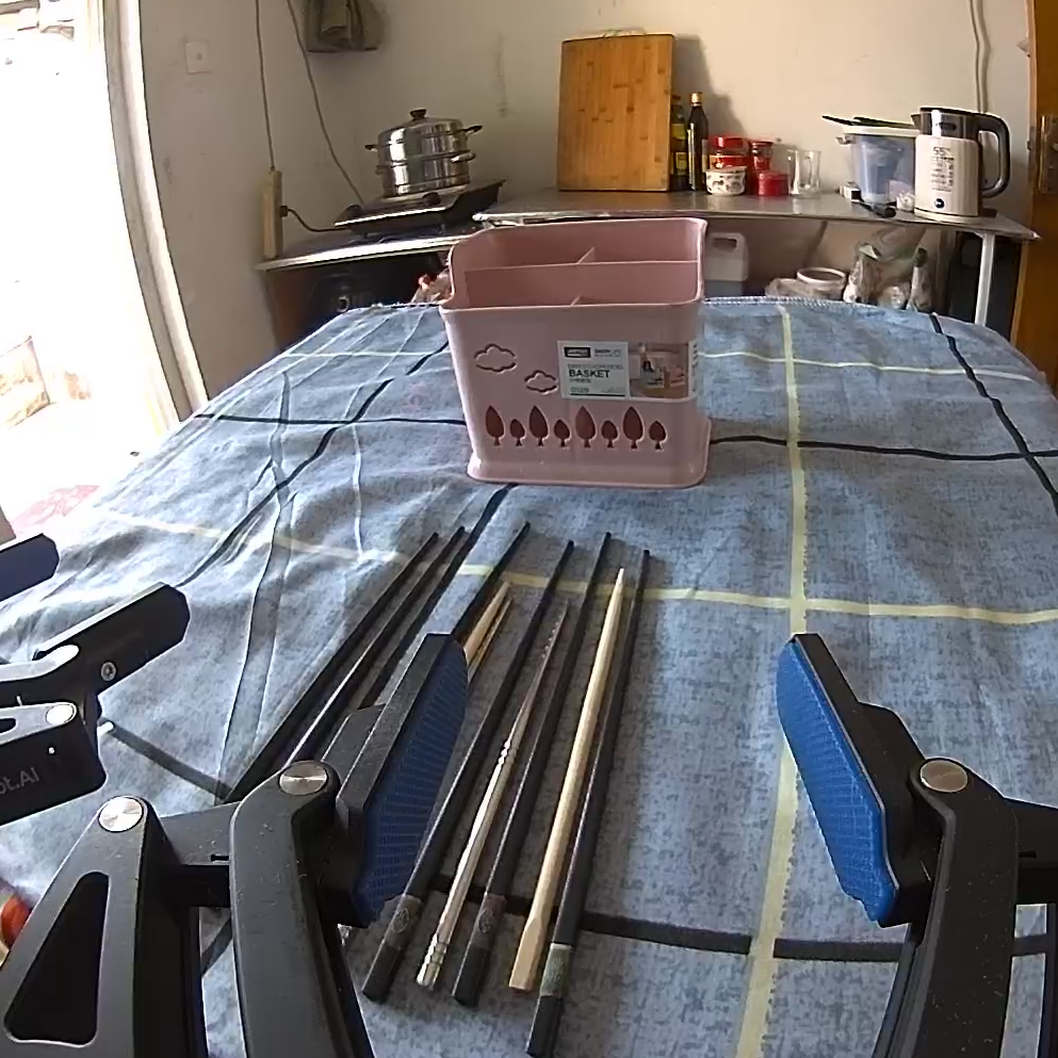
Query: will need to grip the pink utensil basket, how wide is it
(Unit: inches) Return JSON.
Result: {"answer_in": 5.5}
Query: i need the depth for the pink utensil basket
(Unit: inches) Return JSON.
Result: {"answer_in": 13.5}
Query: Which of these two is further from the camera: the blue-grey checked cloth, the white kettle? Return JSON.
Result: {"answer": "white kettle"}
